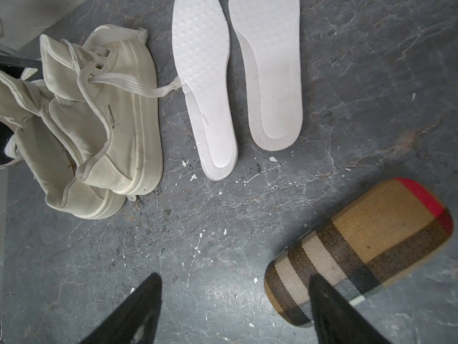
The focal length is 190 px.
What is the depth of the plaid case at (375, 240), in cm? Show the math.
Actual size ≈ 15.6 cm
Endpoints: (276, 310), (436, 198)
Apparent size = √((436 − 276)² + (310 − 198)²) = 195 px
Depth = focal length × actual size / apparent size = 190 × 15.6 / 195 = 15.2 cm
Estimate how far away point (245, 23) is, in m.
0.238
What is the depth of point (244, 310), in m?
0.226
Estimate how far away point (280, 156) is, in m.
0.218
